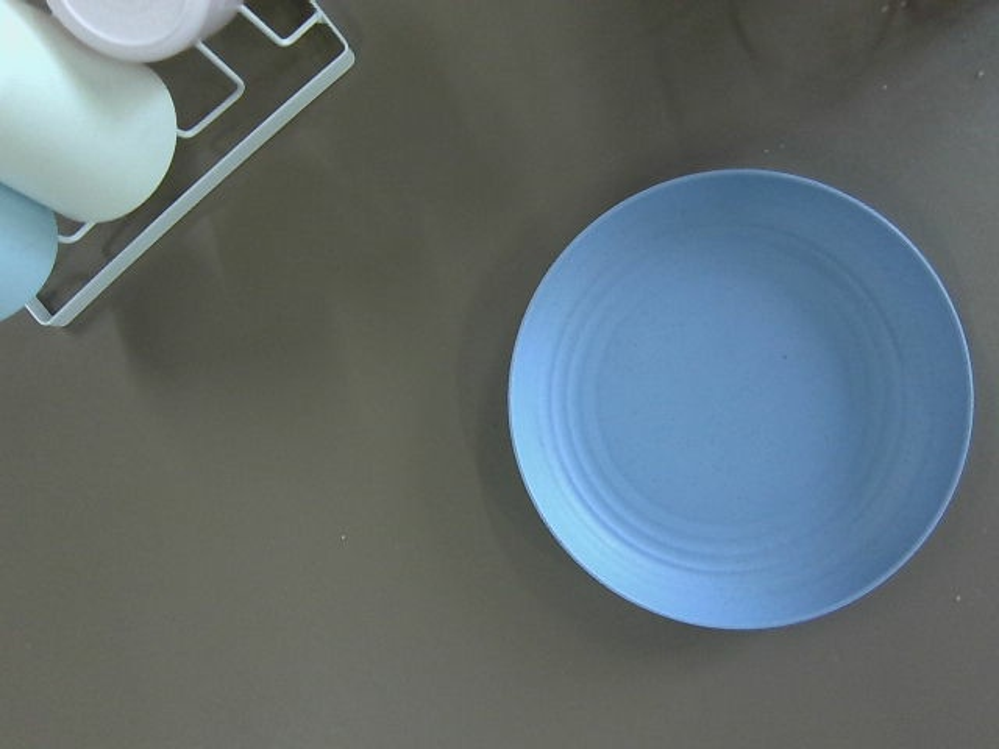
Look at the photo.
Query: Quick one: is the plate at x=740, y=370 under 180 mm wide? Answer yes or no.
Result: No
